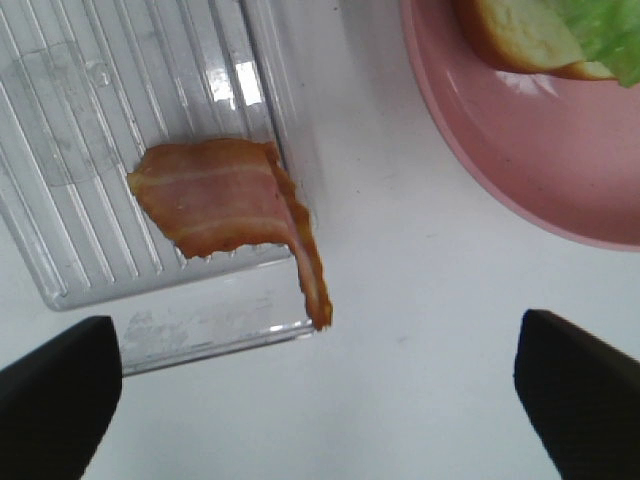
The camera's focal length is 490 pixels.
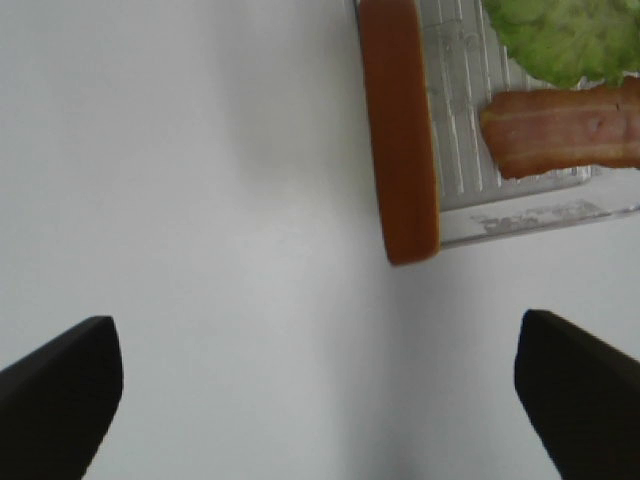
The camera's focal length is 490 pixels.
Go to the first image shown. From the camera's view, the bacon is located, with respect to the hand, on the left.
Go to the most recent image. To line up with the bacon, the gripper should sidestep right.
